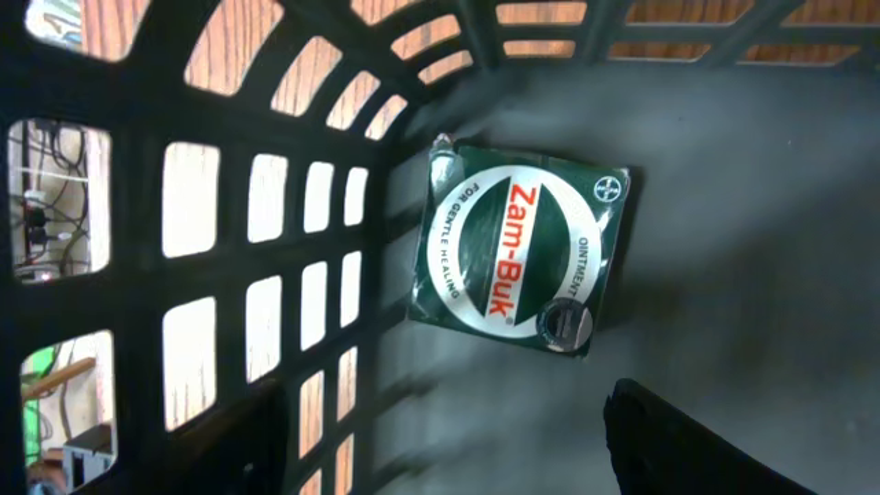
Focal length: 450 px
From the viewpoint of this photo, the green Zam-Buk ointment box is 14.1 centimeters away.
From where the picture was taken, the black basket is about 6.5 centimeters away.
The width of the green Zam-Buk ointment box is 6.1 centimeters.
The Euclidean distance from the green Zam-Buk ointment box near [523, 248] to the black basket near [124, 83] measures 10.8 centimeters.
